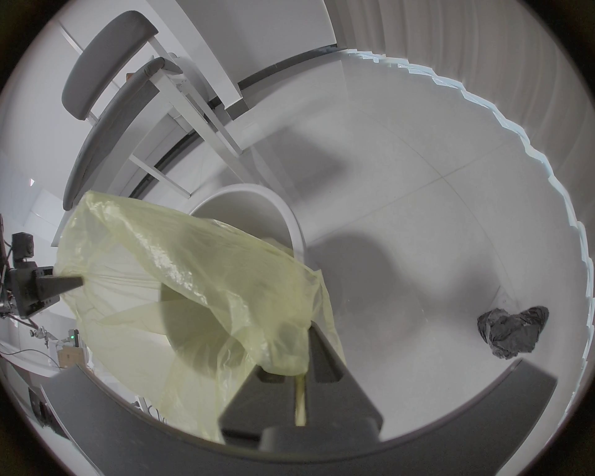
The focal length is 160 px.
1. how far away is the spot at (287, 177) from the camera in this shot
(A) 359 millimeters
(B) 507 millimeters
(B)
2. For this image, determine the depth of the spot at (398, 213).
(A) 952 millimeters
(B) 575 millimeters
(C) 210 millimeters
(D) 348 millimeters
(D)
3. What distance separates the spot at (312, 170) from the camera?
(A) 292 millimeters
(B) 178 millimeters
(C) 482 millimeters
(C)
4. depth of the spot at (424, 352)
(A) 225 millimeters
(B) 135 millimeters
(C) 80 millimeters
(A)
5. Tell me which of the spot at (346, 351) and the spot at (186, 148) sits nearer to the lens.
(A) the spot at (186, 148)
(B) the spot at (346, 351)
(B)
